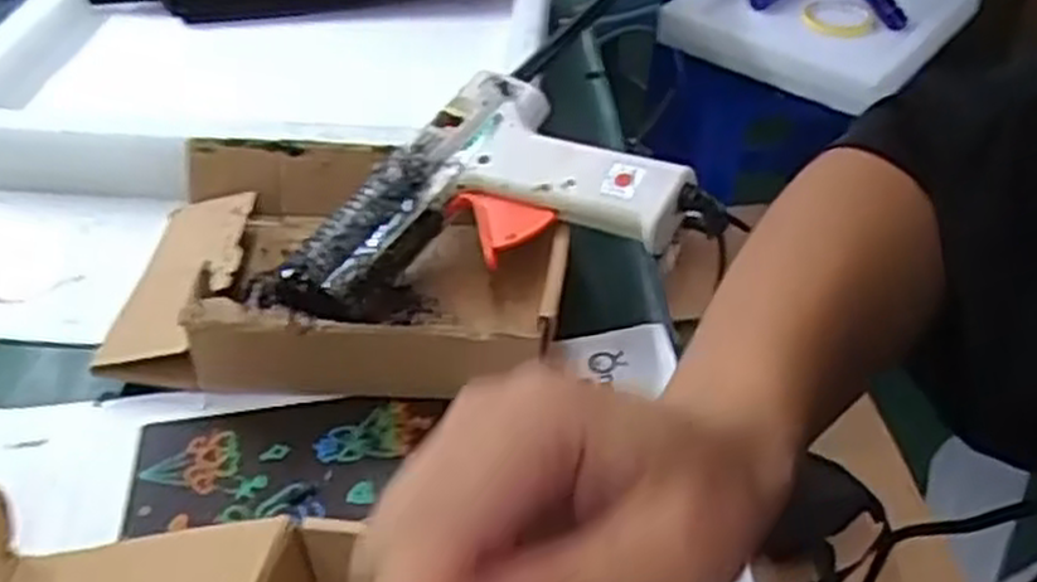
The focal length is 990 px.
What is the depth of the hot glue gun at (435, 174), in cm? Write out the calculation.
Edges: (280, 266), (696, 181)
True size: about 21.1 cm
Size in pixels = sqrt((696 - 280)^2 + (266 - 181)^2) = 425 px
Depth = focal length * true size / size in pixels = 990 * 21.1 / 425 = 49.2 cm
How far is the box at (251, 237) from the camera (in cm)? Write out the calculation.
Edges: (129, 294), (559, 315)
True size: about 22.7 cm
Size in pixels = sqrt((559 - 129)^2 + (315 - 294)^2) = 431 px
Depth = focal length * true size / size in pixels = 990 * 22.7 / 431 = 52.1 cm
